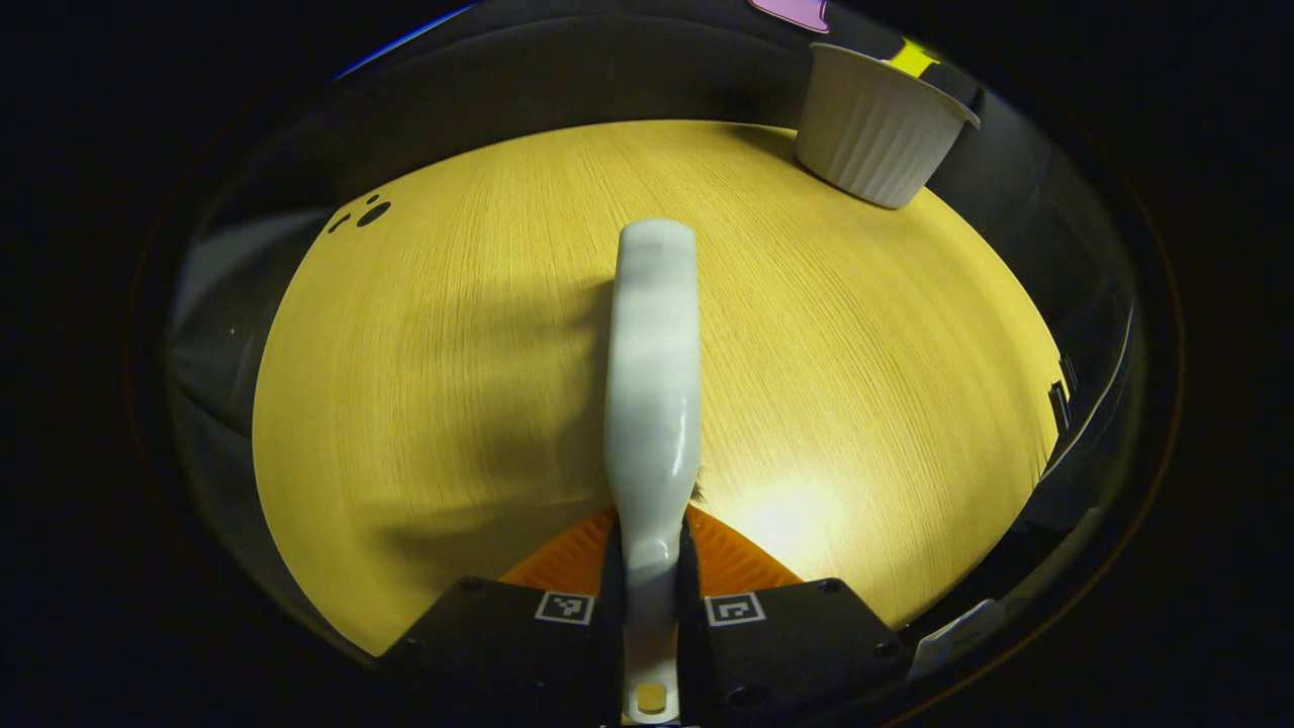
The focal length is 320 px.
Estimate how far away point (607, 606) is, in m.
0.070
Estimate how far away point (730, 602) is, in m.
0.066
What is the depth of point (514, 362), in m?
0.168
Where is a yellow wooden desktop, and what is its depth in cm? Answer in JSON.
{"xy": [444, 374], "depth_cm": 16.5}
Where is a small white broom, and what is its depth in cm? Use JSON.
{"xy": [652, 374], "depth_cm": 11.5}
